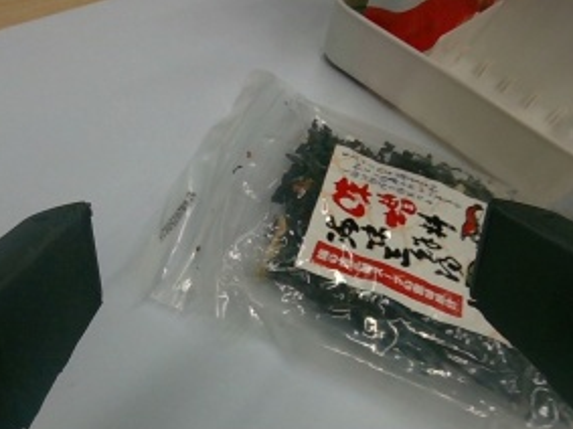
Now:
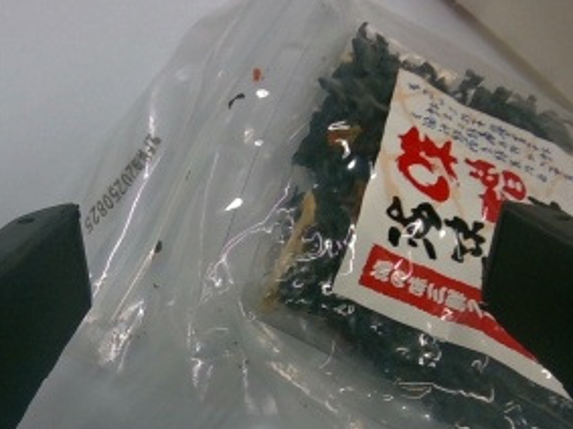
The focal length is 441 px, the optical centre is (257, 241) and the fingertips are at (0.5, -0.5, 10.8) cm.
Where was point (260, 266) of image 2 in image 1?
[254, 254]
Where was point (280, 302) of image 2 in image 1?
[266, 272]
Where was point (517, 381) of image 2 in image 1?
[403, 309]
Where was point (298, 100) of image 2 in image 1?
[274, 166]
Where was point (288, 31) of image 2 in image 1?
[267, 128]
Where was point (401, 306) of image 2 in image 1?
[335, 272]
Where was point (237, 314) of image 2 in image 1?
[243, 279]
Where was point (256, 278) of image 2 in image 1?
[252, 260]
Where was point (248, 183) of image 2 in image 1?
[245, 212]
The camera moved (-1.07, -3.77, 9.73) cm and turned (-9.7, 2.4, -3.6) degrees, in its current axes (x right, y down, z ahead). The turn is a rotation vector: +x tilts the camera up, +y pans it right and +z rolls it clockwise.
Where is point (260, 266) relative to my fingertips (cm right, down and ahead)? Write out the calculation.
Match in image 1: (254, 254)
Lens distortion: small
With the camera's turn undone = (254, 254) rotated by (9.7, -2.4, 3.6) degrees = (237, 178)
Parallax in y = 178 - 266 = -88 px
Pixels from centre = 178 - 241 = -63 px
Depth = (focal length * move down - pixels from centre * move ahead) / parallax = (441 * (-3.77) - (-63) * 9.73) / (-88) = (-1662.57 - (-612.99)) / (-88) = -1049.58 / (-88) = 11.9 cm
Right of the camera = (x - centre x) * depth / focal length = (260 - 257) * 11.9 / 441 = 0.1 cm
Down from the camera = (y - centre y) * depth / focal length = (266 - 241) * 11.9 / 441 = 0.7 cm
Offset = (right, down, depth) - fingertips = (0.1, 0.7, 11.9) - (0.5, -0.5, 10.8) = (-0.4, 1.2, 1.1) cm
Between the fingers? maybe
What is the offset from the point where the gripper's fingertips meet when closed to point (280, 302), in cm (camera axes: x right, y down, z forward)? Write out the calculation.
Match in image 1: (266, 272)
Lens distortion: small
With the camera's turn undone = (266, 272) rotated by (9.7, -2.4, 3.6) degrees = (248, 197)
Parallax in y = 197 - 302 = -105 px
Pixels from centre = 197 - 241 = -44 px
Depth = (focal length * move down - pixels from centre * move ahead) / parallax = (441 * (-3.77) - (-44) * 9.73) / (-105) = (-1662.57 - (-428.12)) / (-105) = -1234.45 / (-105) = 11.8 cm
Right of the camera = (x - centre x) * depth / focal length = (280 - 257) * 11.8 / 441 = 0.6 cm
Down from the camera = (y - centre y) * depth / focal length = (302 - 241) * 11.8 / 441 = 1.6 cm
Offset = (right, down, depth) - fingertips = (0.6, 1.6, 11.8) - (0.5, -0.5, 10.8) = (0.1, 2.1, 1.0) cm
Between the fingers? no
